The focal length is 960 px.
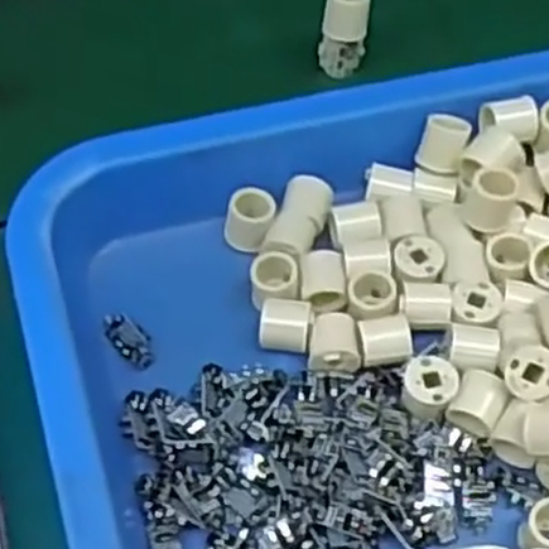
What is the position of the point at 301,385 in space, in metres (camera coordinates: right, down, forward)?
(0.010, 0.043, 0.364)

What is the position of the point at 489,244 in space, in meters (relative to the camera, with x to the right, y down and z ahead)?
(0.088, -0.012, 0.399)

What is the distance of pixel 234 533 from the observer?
13.13 inches

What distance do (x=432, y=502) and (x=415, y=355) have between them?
58mm

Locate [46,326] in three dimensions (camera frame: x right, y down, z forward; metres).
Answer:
(-0.082, 0.019, 0.343)

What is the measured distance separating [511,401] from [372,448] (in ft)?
0.179

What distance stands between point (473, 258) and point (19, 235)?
179 mm

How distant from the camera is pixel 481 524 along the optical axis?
34.0cm

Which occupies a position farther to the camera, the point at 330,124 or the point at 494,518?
the point at 330,124

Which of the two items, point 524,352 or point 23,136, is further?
point 23,136

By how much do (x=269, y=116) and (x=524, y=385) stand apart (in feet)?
0.514

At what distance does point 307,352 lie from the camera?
371mm

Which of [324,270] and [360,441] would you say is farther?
[324,270]

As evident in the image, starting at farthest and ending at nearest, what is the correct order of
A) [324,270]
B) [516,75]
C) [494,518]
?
[516,75] > [324,270] > [494,518]

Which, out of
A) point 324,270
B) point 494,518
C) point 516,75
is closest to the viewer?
point 494,518

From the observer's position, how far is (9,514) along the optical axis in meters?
0.342

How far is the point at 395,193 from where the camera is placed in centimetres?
40.9

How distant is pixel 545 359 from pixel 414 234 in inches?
3.08

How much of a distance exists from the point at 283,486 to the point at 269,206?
12.6cm

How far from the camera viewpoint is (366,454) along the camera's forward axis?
1.135 ft

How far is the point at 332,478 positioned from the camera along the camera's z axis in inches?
13.39

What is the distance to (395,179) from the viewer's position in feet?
1.353

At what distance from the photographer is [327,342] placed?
1.211 feet
